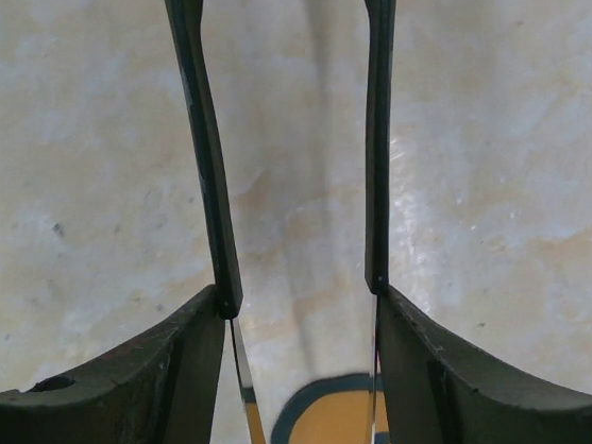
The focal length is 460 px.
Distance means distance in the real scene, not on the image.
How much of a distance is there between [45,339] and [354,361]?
14.5 centimetres

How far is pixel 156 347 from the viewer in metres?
0.09

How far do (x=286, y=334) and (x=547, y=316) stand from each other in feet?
0.41

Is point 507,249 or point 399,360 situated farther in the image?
point 507,249

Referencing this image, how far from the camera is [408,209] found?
0.20 metres

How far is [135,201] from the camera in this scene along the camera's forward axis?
204 millimetres

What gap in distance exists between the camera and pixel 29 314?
8.45 inches

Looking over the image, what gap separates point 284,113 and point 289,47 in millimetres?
27

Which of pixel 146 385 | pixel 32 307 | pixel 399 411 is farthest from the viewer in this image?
pixel 32 307

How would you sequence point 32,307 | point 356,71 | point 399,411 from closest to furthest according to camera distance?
point 399,411, point 356,71, point 32,307

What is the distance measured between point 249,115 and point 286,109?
0.63 inches

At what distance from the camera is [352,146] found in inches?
7.80

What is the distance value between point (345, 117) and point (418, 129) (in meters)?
0.03

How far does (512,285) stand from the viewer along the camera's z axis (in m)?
0.21

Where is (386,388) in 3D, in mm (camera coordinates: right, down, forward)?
(25, 47, 127)

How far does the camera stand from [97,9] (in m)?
0.19

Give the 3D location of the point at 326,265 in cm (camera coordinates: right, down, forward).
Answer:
(1.4, 2.0, 20.8)

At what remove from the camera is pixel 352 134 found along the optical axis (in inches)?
7.76

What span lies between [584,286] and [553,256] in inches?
0.87

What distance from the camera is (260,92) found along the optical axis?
0.19m

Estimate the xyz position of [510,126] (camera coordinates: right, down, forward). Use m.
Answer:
(0.093, -0.041, 0.195)

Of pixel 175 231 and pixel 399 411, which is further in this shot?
pixel 175 231

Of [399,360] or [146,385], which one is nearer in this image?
[146,385]
